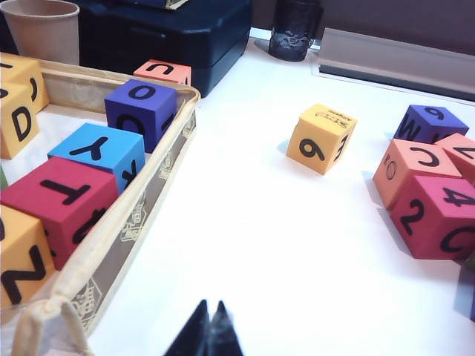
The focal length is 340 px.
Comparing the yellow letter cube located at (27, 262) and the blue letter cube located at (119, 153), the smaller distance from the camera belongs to the yellow letter cube.
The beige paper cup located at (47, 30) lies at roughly 0.35 meters from the camera.
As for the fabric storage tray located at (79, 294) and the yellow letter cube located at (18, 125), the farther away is the yellow letter cube.
